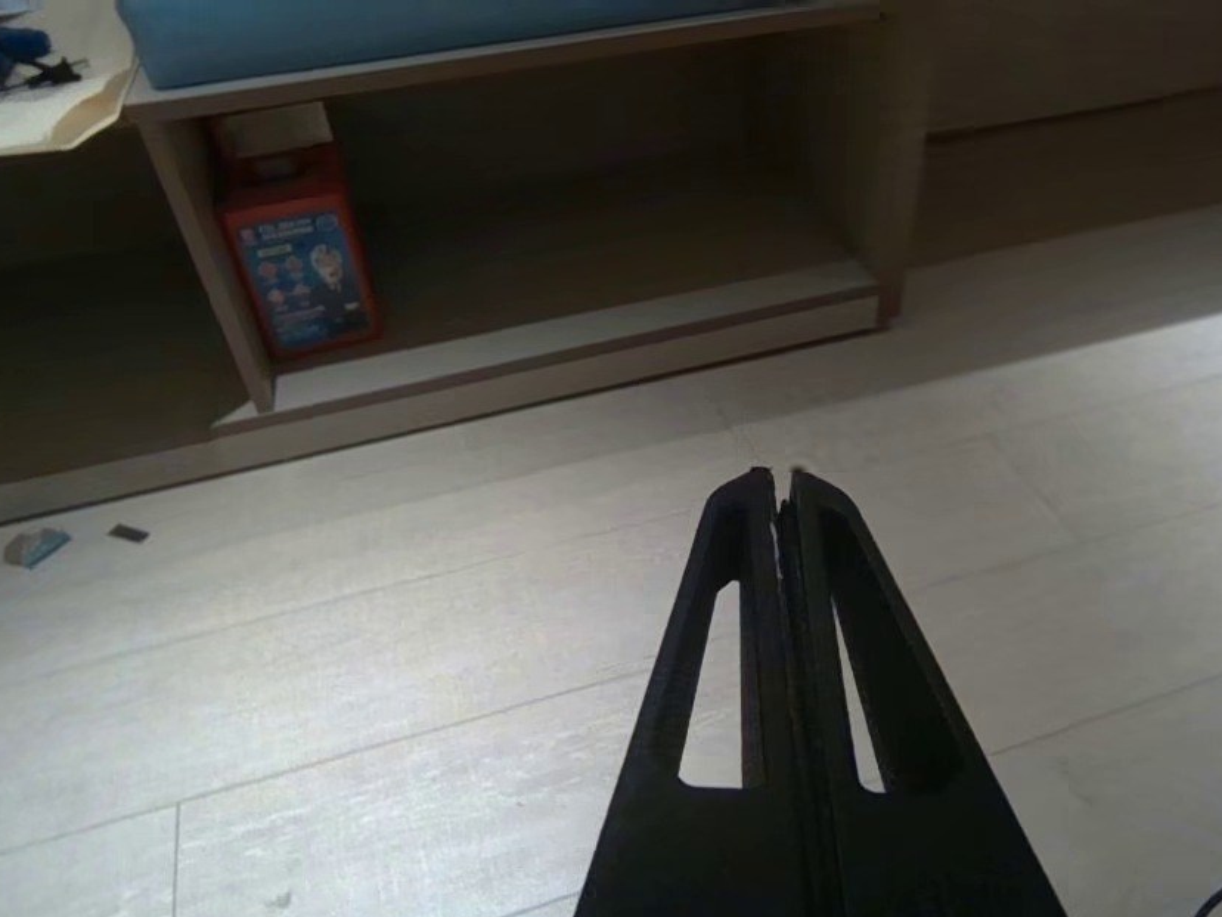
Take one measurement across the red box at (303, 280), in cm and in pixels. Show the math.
True span ~ 19.5 cm
Edge pixels: (278, 181), (321, 350)
Span in the image = sqrt((321 - 278)**2 + (350 - 181)**2) = 174 px
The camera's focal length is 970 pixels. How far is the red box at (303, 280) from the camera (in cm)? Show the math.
Depth = focal length * true span / span in the image = 970 * 19.5 / 174 = 108.7 cm
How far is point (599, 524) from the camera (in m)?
1.064
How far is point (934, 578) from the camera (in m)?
1.003
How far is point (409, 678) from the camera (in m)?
0.920
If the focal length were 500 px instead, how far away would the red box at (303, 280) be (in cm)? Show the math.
Depth = focal length * true span / span in the image = 500 * 19.5 / 174 = 56.0 cm
